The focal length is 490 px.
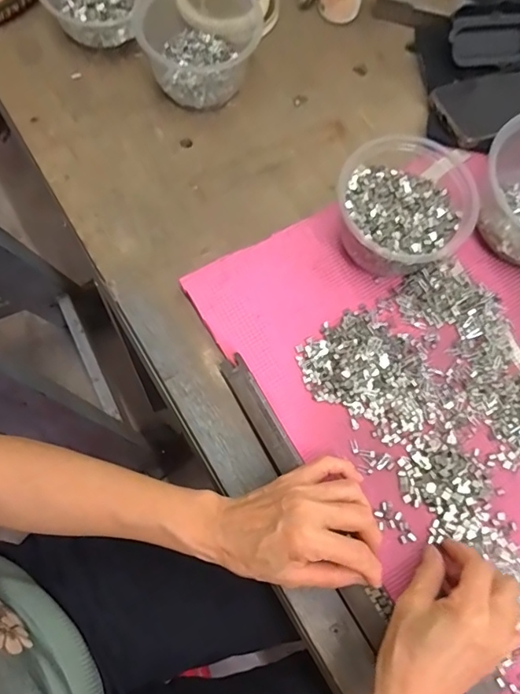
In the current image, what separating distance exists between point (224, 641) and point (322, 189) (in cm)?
47.7

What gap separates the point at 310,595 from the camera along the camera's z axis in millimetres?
366

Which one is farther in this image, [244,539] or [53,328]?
[53,328]

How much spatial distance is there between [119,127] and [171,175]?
7.4 cm

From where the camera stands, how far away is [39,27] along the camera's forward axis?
0.553 m

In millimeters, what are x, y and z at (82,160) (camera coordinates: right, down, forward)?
(-173, -170, 505)

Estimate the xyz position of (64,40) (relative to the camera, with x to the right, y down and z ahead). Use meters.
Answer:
(-0.195, -0.291, 0.541)

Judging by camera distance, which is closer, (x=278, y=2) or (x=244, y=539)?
(x=244, y=539)

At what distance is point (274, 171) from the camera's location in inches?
20.56

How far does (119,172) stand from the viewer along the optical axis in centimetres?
50.5

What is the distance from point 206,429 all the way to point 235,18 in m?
0.419

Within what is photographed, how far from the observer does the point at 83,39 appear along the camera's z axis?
53.6 cm

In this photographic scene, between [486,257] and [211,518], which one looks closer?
[211,518]

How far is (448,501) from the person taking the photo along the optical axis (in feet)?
1.277

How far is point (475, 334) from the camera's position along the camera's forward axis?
456 mm

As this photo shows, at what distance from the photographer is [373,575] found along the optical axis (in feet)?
1.068

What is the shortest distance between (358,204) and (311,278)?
72mm

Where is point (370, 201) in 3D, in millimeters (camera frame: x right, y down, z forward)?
(91, -112, 441)

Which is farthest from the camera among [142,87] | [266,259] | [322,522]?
[142,87]

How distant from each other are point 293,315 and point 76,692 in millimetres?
385

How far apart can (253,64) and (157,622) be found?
590 mm

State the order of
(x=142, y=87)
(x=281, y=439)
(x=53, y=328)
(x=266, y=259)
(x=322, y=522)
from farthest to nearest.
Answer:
1. (x=53, y=328)
2. (x=142, y=87)
3. (x=266, y=259)
4. (x=281, y=439)
5. (x=322, y=522)

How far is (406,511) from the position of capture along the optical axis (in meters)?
0.388
